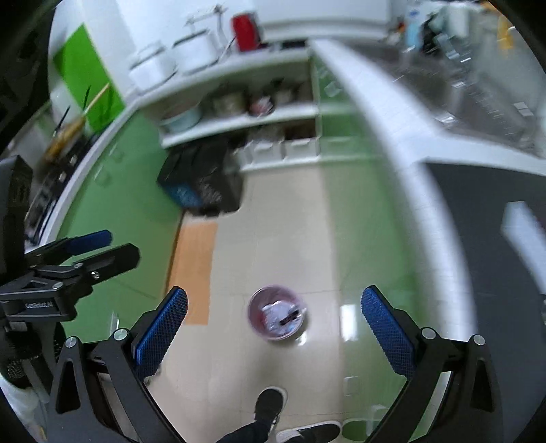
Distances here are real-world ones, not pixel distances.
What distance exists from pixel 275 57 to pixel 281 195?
78.4cm

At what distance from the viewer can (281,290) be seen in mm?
801

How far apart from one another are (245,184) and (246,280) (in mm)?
653

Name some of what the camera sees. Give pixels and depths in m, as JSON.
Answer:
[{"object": "pink trash bin", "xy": [277, 317], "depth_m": 0.841}, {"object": "tiled floor", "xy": [283, 239], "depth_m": 1.099}]

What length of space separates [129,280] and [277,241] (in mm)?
772

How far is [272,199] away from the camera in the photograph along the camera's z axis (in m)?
1.243

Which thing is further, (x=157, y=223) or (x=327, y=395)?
(x=157, y=223)

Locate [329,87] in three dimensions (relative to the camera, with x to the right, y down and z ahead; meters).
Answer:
(0.148, -0.395, 0.460)

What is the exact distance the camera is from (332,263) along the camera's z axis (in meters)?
0.980

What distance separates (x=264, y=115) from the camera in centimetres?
99.3

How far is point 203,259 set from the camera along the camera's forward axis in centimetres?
112.4

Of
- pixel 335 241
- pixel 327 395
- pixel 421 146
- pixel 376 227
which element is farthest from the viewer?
pixel 335 241

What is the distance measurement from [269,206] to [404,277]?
1060 millimetres

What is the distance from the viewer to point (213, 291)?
1.019 m

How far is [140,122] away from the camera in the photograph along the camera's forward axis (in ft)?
2.748

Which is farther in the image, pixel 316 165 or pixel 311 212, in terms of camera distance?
pixel 316 165

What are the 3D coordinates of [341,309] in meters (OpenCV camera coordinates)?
(0.296, 0.347, 0.858)

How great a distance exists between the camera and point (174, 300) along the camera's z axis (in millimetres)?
93
